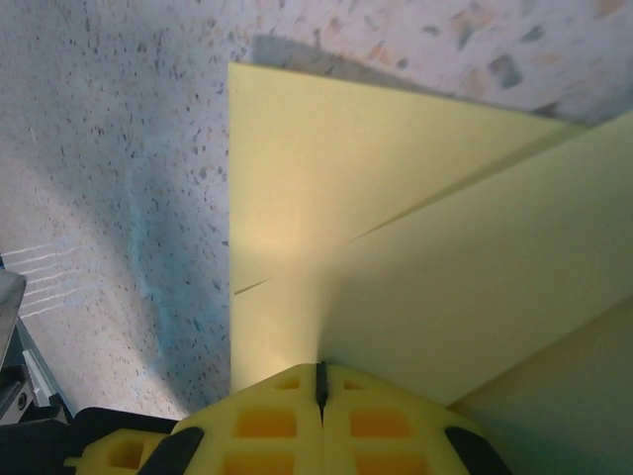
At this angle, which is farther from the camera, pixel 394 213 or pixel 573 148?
pixel 394 213

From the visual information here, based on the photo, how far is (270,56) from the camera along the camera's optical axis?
0.08 m

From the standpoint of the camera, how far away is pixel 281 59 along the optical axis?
0.262ft

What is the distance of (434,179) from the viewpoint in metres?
0.06

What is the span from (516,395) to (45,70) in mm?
237

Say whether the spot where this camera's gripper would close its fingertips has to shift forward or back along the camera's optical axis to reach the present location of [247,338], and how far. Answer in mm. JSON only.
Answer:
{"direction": "forward", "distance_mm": 24}

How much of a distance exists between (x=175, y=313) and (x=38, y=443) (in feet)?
0.18

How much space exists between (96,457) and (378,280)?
0.10m

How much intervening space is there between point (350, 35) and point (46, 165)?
0.24 metres

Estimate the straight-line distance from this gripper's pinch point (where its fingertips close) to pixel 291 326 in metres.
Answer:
0.02

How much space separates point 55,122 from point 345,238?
0.20 m

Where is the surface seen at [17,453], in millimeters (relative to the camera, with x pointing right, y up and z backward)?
(-85, -60, -109)

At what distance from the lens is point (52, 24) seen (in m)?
0.17

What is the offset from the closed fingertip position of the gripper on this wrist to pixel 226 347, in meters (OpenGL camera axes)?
(-0.032, -0.001, -0.036)

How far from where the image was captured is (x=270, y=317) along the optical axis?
106 mm

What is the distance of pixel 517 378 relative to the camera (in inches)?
2.43

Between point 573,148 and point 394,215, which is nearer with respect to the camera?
point 573,148

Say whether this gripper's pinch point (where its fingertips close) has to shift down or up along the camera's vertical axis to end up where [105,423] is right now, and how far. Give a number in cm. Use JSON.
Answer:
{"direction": "down", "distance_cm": 2.5}

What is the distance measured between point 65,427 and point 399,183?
126 millimetres

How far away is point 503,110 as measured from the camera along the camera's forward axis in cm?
5.3

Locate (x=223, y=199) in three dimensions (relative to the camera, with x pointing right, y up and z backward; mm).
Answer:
(-26, 12, -108)

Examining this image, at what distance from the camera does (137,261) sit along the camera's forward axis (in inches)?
6.55

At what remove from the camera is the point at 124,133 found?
0.14m

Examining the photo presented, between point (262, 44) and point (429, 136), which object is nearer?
point (429, 136)

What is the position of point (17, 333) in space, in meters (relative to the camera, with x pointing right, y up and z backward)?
(-0.482, -0.148, -0.613)
